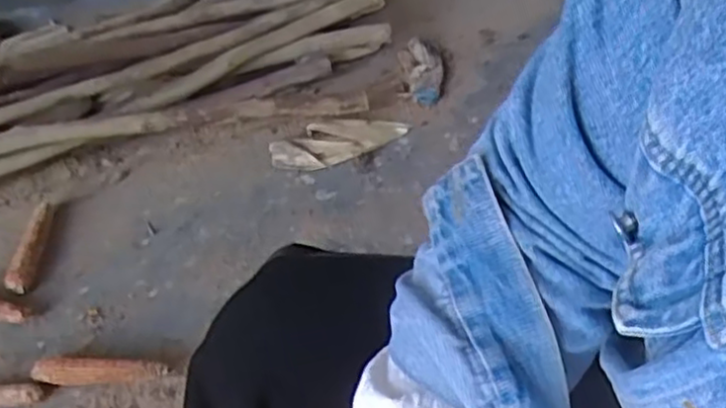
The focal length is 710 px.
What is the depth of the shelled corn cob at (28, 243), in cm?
99.2
